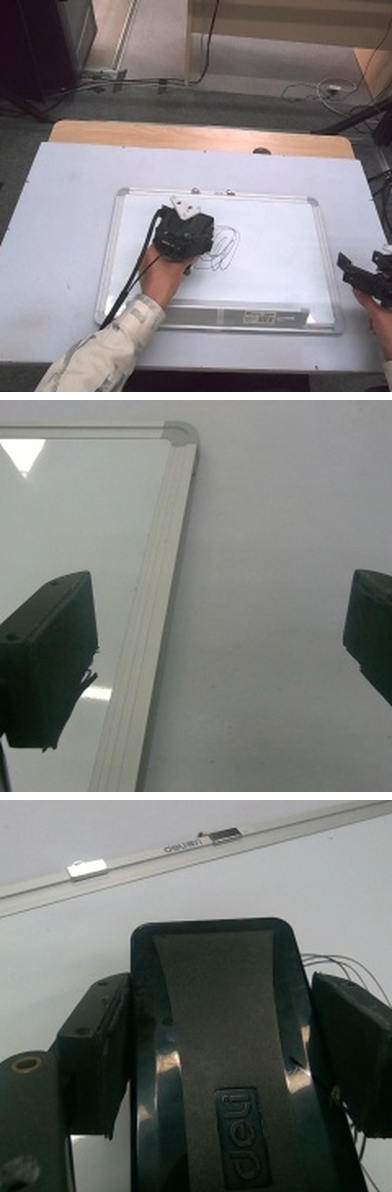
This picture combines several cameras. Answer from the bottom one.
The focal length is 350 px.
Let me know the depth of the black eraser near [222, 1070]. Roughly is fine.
In this image, the depth of the black eraser near [222, 1070] is roughly 0.08 metres.
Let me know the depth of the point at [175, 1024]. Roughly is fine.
In this image, the depth of the point at [175, 1024] is roughly 0.09 metres.
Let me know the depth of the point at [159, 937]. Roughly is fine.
In this image, the depth of the point at [159, 937] is roughly 0.10 metres.
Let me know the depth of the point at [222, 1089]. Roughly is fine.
In this image, the depth of the point at [222, 1089] is roughly 0.08 metres.
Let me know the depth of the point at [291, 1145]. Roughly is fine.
In this image, the depth of the point at [291, 1145] is roughly 0.07 metres.
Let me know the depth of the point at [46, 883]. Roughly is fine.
In this image, the depth of the point at [46, 883] is roughly 0.16 metres.
